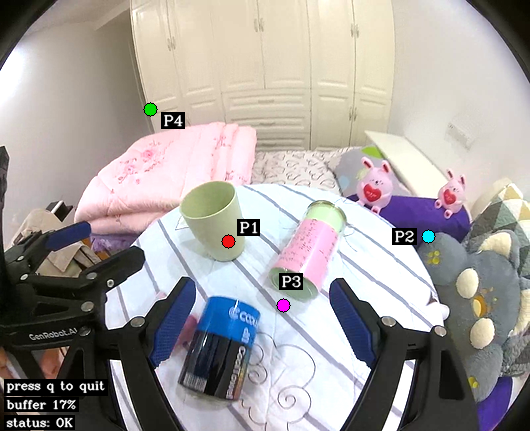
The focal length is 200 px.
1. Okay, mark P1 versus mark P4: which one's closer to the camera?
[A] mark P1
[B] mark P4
[A]
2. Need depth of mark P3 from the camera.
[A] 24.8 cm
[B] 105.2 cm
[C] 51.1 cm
[A]
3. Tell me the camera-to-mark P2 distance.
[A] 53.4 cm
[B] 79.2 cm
[A]
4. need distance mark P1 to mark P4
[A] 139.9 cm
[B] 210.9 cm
[B]
